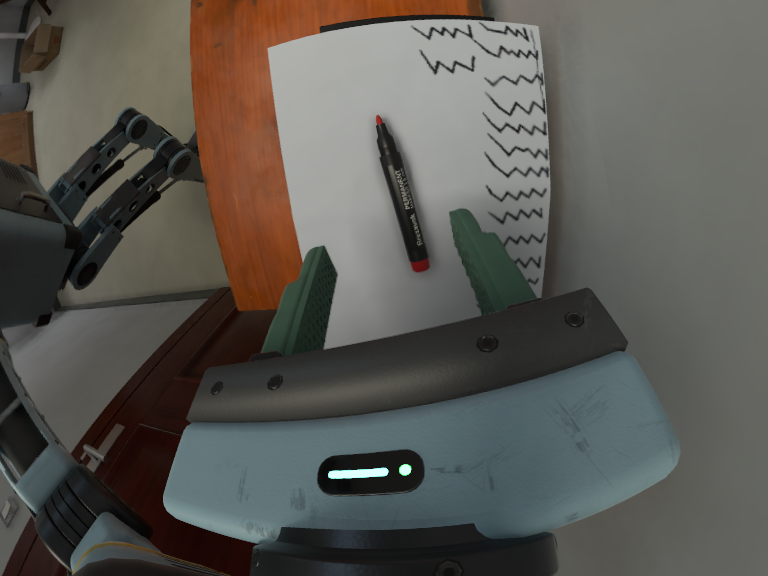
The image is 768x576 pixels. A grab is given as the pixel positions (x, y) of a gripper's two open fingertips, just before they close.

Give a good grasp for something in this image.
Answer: [[376, 201], [426, 187]]

